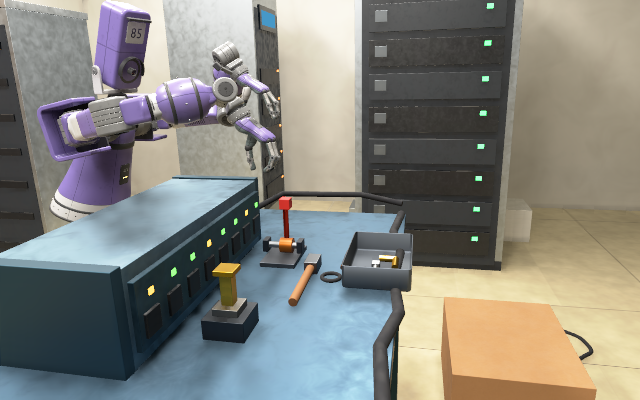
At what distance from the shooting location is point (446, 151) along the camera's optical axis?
10.327 ft

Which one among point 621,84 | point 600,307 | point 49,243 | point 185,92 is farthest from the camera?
point 621,84

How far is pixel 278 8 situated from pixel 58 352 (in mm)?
4594

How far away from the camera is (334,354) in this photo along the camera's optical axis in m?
0.877

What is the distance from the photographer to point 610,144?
14.843 ft

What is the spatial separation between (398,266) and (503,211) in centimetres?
223.6

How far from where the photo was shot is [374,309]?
3.411 ft

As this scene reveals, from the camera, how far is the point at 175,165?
5.539 meters

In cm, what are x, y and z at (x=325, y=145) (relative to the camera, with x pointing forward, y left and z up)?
(510.4, -6.1, 60.1)

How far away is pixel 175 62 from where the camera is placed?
4056 millimetres

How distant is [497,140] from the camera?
308.2 centimetres

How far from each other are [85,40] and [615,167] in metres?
4.929

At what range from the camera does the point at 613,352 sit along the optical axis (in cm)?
234.2

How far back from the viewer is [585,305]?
9.226ft

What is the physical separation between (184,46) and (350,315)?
3.597 metres

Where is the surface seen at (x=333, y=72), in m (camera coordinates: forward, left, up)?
(4.881, -0.142, 1.344)

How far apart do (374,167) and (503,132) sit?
0.885m

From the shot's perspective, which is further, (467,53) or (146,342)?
(467,53)

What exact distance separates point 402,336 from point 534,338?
78.2 cm

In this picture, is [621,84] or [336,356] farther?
[621,84]

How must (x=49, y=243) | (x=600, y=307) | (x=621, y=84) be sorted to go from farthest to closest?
(x=621, y=84), (x=600, y=307), (x=49, y=243)

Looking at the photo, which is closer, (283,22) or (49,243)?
(49,243)

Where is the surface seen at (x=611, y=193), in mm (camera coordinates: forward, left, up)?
(4638, -2920, 65)
